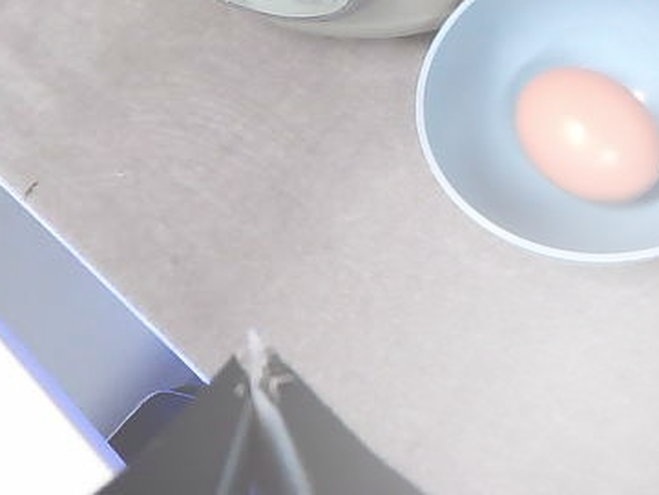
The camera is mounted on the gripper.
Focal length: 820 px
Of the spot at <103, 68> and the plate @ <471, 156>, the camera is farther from the spot at <103, 68>.
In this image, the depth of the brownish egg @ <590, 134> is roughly 306mm.
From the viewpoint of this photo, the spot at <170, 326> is 358mm away.
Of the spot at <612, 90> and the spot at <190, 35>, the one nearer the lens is the spot at <612, 90>.
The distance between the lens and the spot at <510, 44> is 333mm.
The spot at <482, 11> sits 315mm from the camera.
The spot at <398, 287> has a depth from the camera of 342mm.
